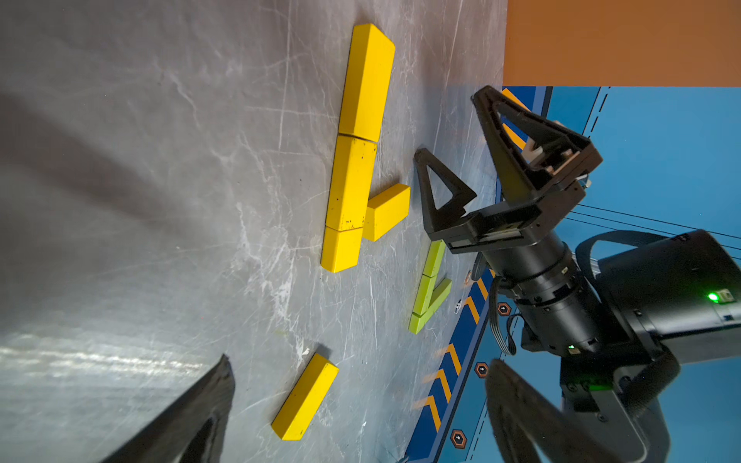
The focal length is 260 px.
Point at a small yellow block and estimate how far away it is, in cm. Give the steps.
Pixel: (340, 251)
Edge pixels: (339, 271), (343, 231)
Apparent size = √((343 - 339)² + (271 - 231)²) = 40 px
Actual size ≈ 2.9 cm
Depth = focal length · actual size / apparent size = 260 · 2.9 / 40 = 18.9 cm
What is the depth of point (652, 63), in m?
0.356
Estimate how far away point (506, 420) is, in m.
0.086
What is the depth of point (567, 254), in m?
0.208
